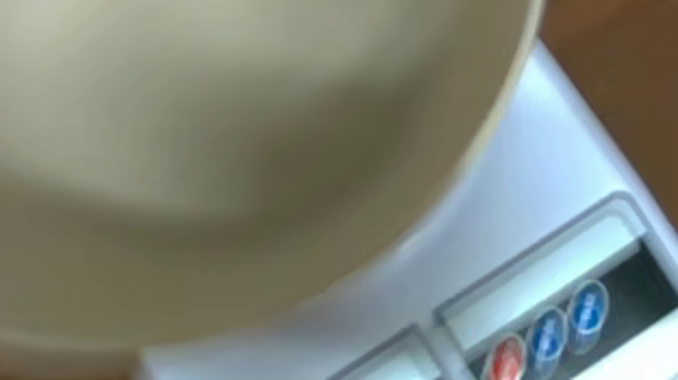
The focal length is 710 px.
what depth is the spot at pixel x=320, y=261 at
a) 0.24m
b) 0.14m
b
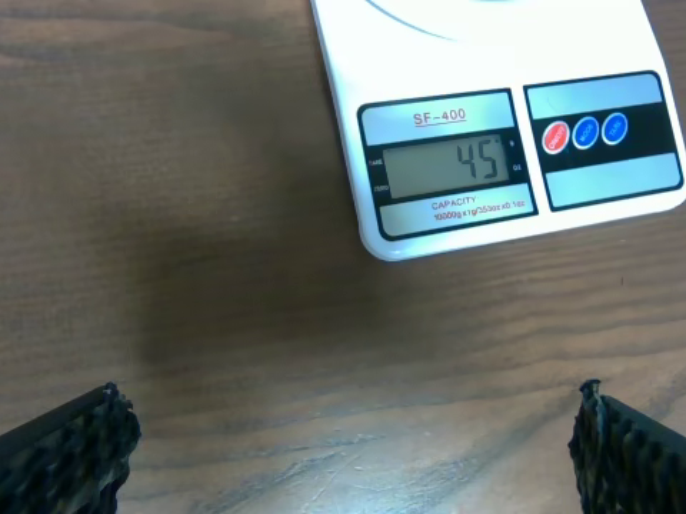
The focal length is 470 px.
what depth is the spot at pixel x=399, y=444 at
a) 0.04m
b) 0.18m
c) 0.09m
b
